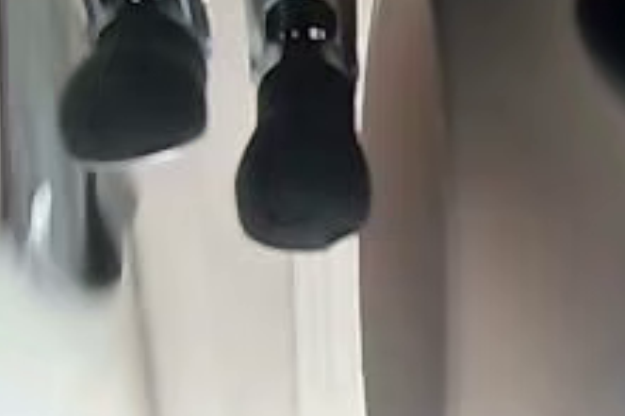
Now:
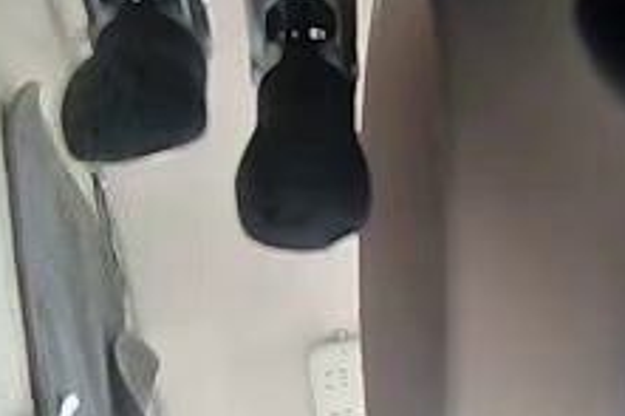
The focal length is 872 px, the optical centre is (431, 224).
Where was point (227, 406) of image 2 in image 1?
[206, 258]
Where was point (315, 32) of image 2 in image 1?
on the gripper
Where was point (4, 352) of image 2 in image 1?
out of view
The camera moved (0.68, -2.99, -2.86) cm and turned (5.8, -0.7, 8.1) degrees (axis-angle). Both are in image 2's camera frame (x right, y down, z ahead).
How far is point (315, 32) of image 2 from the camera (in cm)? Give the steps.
Match in image 1: it moves with the camera, so can't triangulate
Depth ≈ 13.3 cm
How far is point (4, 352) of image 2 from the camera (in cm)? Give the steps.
Match in image 1: out of view, so can't triangulate
Depth ≈ 39.3 cm
